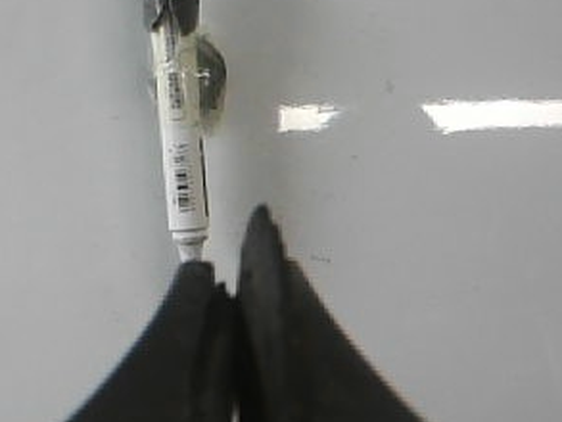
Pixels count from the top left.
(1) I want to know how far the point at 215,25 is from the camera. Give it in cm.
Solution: 35.5 cm.
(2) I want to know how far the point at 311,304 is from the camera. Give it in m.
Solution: 0.108 m.
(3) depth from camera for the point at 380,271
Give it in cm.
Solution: 36.0 cm.
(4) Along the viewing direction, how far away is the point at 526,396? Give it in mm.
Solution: 365 mm.
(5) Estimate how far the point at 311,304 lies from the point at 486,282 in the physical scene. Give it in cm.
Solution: 26.5 cm.
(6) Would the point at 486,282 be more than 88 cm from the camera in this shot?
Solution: No.
